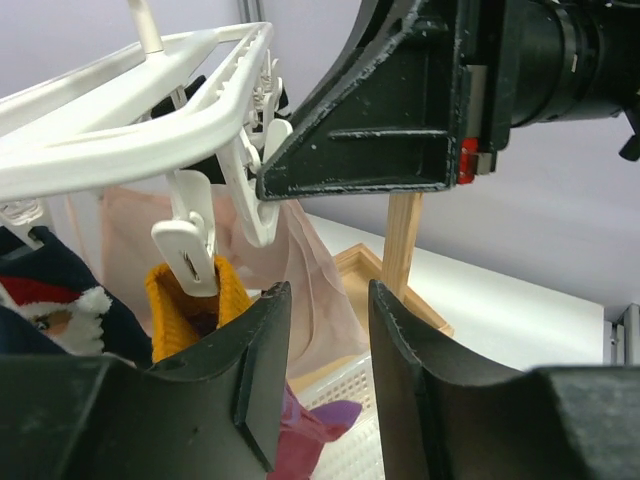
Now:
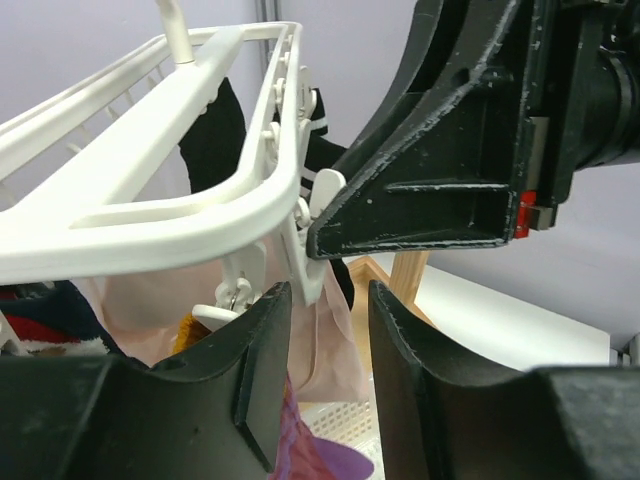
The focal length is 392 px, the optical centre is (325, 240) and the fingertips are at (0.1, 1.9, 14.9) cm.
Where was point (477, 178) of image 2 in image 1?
[420, 126]
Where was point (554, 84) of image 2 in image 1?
[494, 35]
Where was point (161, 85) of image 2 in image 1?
[133, 70]
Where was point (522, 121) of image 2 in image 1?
[457, 68]
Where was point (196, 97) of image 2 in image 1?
[165, 78]
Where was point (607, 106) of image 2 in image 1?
[550, 56]
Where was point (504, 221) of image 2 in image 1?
[445, 166]
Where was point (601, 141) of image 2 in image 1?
[548, 92]
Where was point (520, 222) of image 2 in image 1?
[463, 168]
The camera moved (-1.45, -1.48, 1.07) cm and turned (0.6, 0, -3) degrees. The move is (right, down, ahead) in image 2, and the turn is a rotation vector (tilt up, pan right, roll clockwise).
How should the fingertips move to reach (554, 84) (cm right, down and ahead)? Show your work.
In image 1: (494, 35)
Lens distortion: small
Corrected for the turn = (494, 35) rotated by (-0.6, 0, 3) degrees = (503, 49)
Parallax in x = 503 - 554 = -51 px
Pixels from centre = 503 - 325 = 178 px
Depth = (focal length * move right - pixels from centre * move ahead) / parallax = (392 * (-1.45) - 178 * 1.07) / (-51) = (-568.4 - 190.46) / (-51) = -758.86 / (-51) = 14.9 cm
Right of the camera = (x - centre x) * depth / focal length = (554 - 325) * 14.9 / 392 = 8.7 cm
Down from the camera = (y - centre y) * depth / focal length = (84 - 240) * 14.9 / 392 = -5.9 cm
Offset = (right, down, depth) - fingertips = (8.7, -5.9, 14.9) - (0.1, 1.9, 14.9) = (8.6, -7.8, 0.0) cm
Between the fingers? no
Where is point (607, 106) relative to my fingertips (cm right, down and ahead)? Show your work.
In image 1: (550, 56)
Lens distortion: small
Corrected for the turn = (550, 56) rotated by (-0.6, 0, 3) degrees = (558, 73)
Parallax in x = 558 - 607 = -49 px
Pixels from centre = 558 - 325 = 233 px
Depth = (focal length * move right - pixels from centre * move ahead) / parallax = (392 * (-1.45) - 233 * 1.07) / (-49) = (-568.4 - 249.31) / (-49) = -817.71 / (-49) = 16.7 cm
Right of the camera ~ 12.2 cm
Down from the camera ~ -5.8 cm
Offset = (right, down, depth) - fingertips = (12.2, -5.8, 16.7) - (0.1, 1.9, 14.9) = (12.1, -7.7, 1.8) cm
Between the fingers? no
